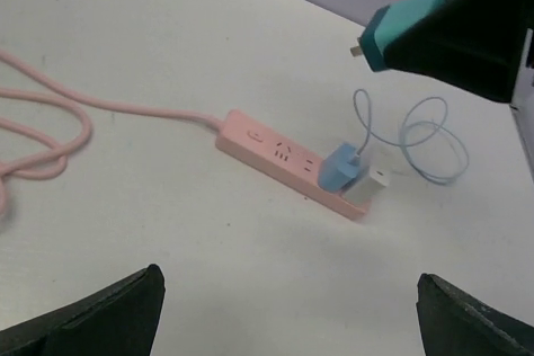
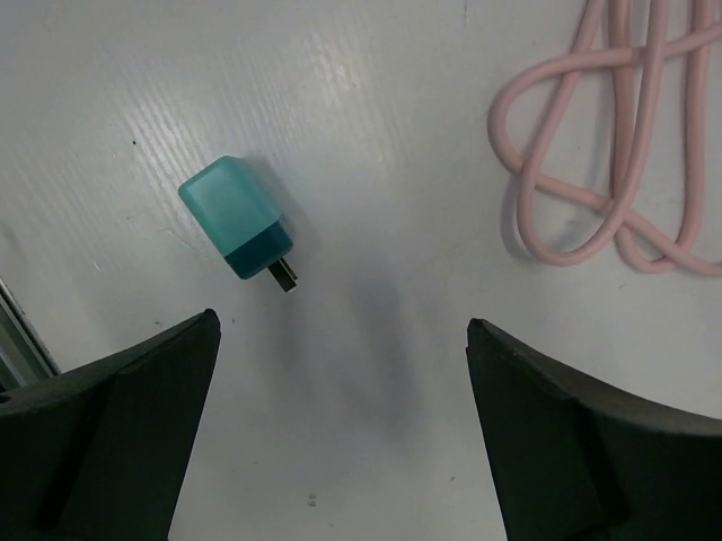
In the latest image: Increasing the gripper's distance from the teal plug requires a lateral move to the right.
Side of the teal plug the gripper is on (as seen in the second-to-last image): left
